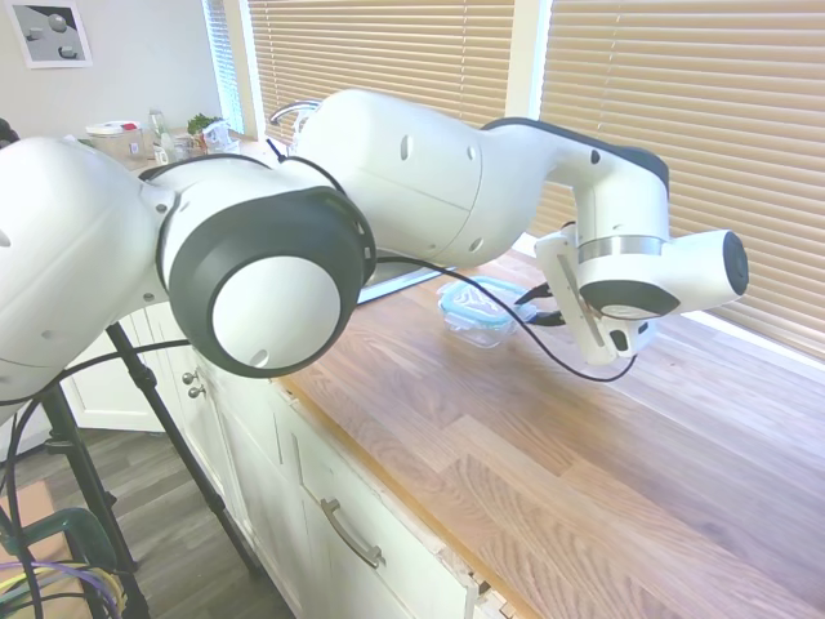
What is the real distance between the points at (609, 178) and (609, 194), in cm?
1.5
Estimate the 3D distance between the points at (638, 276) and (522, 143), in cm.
19.5
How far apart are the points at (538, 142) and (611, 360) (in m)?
0.374
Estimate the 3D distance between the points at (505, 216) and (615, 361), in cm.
40.4
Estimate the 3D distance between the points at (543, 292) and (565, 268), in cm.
6.9
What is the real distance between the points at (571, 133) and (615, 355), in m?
0.325
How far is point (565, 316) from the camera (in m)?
0.727
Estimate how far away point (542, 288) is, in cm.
75.2
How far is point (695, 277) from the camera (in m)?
0.505
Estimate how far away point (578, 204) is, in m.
0.547
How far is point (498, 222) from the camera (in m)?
0.350
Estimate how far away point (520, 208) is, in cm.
36.0
